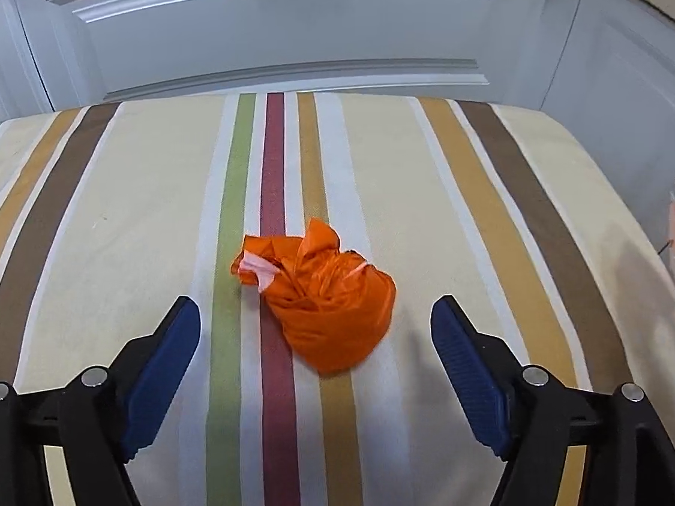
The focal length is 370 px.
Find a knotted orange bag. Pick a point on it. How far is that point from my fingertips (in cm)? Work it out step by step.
Where the fingertips would meet: pixel (316, 304), depth ≈ 13.1 cm
Knotted orange bag: pixel (330, 300), depth ≈ 11.8 cm
Forward = object depth - fingertip depth = 11.8 - 13.1 = -1.3 cm
Right of the fingertips ≈ 0.5 cm
Down from the fingertips ≈ -0.5 cm
Total distance = √(forward² + right² + down²) = √((-1.3)² + 0.5² + (-0.5)²) = 1.5 cm
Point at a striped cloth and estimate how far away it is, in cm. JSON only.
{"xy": [14, 249], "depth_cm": 15.6}
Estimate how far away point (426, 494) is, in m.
0.095
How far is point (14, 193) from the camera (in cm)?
18.4
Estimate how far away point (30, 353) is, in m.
0.120
